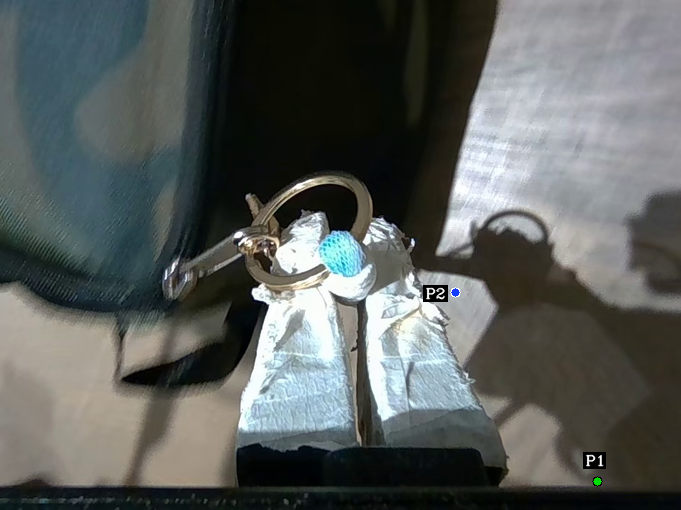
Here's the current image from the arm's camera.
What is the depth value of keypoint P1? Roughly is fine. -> Depth: 234 mm.
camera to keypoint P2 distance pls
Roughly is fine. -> Depth: 259 mm.
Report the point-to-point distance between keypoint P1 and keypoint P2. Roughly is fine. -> It's about 114 mm.
